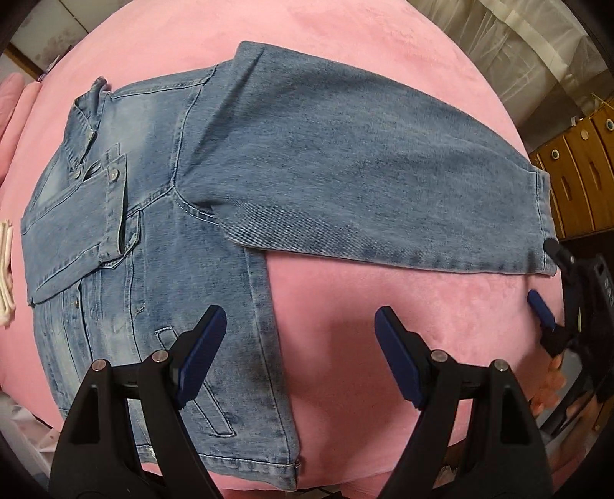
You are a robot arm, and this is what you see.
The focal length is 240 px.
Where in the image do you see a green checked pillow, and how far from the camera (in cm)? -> I'd need a view that shows the green checked pillow, and this one doesn't.
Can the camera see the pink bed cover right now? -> yes
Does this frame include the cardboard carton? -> no
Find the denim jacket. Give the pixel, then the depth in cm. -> x=161, y=238, 22.8 cm
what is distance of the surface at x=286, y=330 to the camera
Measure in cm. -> That's 20.4 cm.
